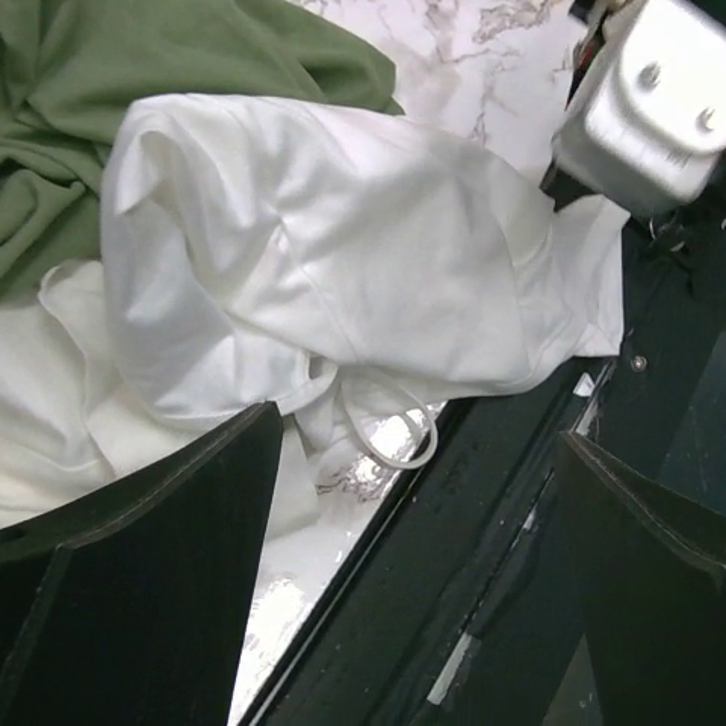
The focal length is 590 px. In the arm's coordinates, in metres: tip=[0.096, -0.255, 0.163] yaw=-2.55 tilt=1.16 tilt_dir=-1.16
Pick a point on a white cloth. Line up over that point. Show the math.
White cloth: at (345, 265)
Where the gripper would land: (313, 477)
Offset right in the image ≈ 0.002 m
Offset up in the image ≈ 0.088 m
Image right, in the arm's axes = (cos(yaw), sin(yaw)) = (cos(-2.55), sin(-2.55)) = (-0.830, -0.558)
Image up, in the arm's axes = (-sin(yaw), cos(yaw)) = (0.558, -0.830)
Move = offset right × image right + offset up × image up = 0.002 × (-0.830, -0.558) + 0.088 × (0.558, -0.830) = (0.047, -0.074) m
Target = tip + move = (0.096, -0.255) + (0.047, -0.074) = (0.143, -0.329) m
Distance to move = √(0.047² + (-0.074)²) = 0.088 m
Lined up before the move (within 0.02 m)? 0.088 ≥ 0.02, so no
